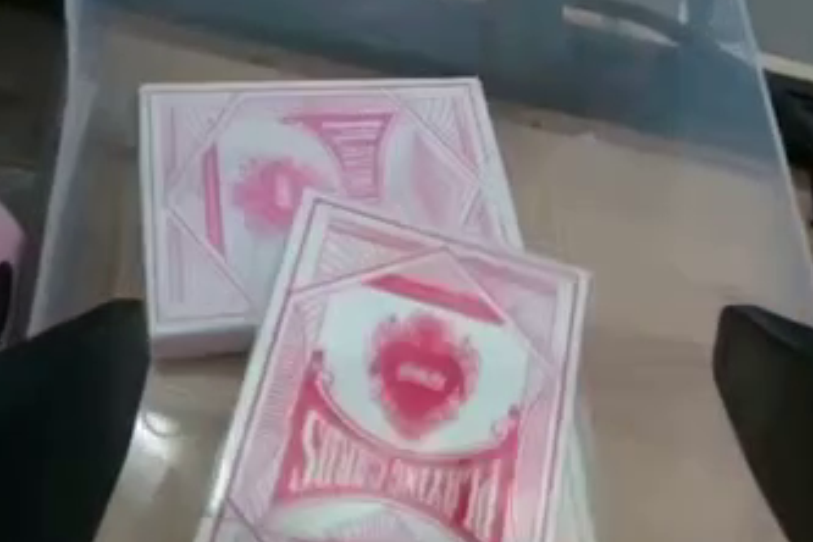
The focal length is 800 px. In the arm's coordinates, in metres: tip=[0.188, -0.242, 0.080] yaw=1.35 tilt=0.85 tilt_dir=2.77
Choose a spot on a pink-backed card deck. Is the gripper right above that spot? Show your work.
Pink-backed card deck: pixel (396, 501)
Where the gripper would land: (371, 414)
Gap right in the picture ≈ 0.005 m
Gap up in the picture ≈ -0.015 m
Picture right, in the arm's axes = (cos(yaw), sin(yaw)) = (cos(1.35), sin(1.35)) = (0.219, 0.976)
Picture up, in the arm's axes = (-sin(yaw), cos(yaw)) = (-0.976, 0.219)
Move = gap right · picture right + gap up · picture up = 0.005 · (0.219, 0.976) + (-0.015) · (-0.976, 0.219) = (0.016, 0.002) m
Target = tip + move = (0.188, -0.242) + (0.016, 0.002) = (0.204, -0.240) m
Length of the move = √(0.016² + 0.002²) = 0.016 m
Lined up (within 0.02 m)? 0.016 < 0.02, so yes
